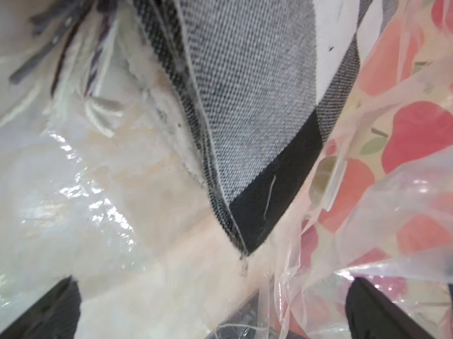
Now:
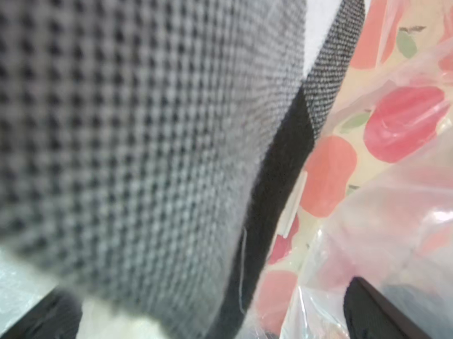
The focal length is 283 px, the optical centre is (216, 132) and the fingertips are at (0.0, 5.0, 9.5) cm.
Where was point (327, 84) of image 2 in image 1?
[331, 109]
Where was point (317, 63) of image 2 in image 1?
[325, 96]
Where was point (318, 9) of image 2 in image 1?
[324, 69]
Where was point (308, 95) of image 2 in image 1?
[318, 114]
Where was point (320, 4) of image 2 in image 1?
[325, 67]
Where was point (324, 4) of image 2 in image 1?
[328, 66]
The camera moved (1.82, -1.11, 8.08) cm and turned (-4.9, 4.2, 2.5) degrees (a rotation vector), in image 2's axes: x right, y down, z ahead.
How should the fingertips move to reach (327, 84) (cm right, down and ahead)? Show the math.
Match in image 1: (331, 109)
Lens distortion: small
With the camera's turn undone = (331, 109) rotated by (4.9, -4.2, -2.5) degrees = (307, 81)
Disparity in x = 307 - 327 = -20 px
Pixels from centre = 307 - 216 = 91 px
Depth = (focal length * move right - pixels from centre * move ahead) / disparity = (283 * 1.82 - 91 * 8.08) / (-20) = (515.06 - 735.28) / (-20) = -220.22 / (-20) = 11.0 cm
Right of the camera ≈ 4.3 cm
Down from the camera ≈ -1.7 cm
Offset = (right, down, depth) - fingertips = (4.3, -1.7, 11.0) - (0.0, 5.0, 9.5) = (4.3, -6.7, 1.5) cm
Is that point where the fingertips would close? no
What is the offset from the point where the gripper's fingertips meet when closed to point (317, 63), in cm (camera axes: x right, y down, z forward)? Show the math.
Match in image 1: (325, 96)
Lens distortion: small
With the camera's turn undone = (325, 96) rotated by (4.9, -4.2, -2.5) degrees = (301, 68)
Disparity in x = 301 - 317 = -16 px
Pixels from centre = 301 - 216 = 85 px
Depth = (focal length * move right - pixels from centre * move ahead) / disparity = (283 * 1.82 - 85 * 8.08) / (-16) = (515.06 - 686.8) / (-16) = -171.74 / (-16) = 10.7 cm
Right of the camera = (x - centre x) * depth / focal length = (317 - 216) * 10.7 / 283 = 3.8 cm
Down from the camera = (y - centre y) * depth / focal length = (63 - 132) * 10.7 / 283 = -2.6 cm
Offset = (right, down, depth) - fingertips = (3.8, -2.6, 10.7) - (0.0, 5.0, 9.5) = (3.8, -7.6, 1.2) cm
Is that point where the fingertips would close? no
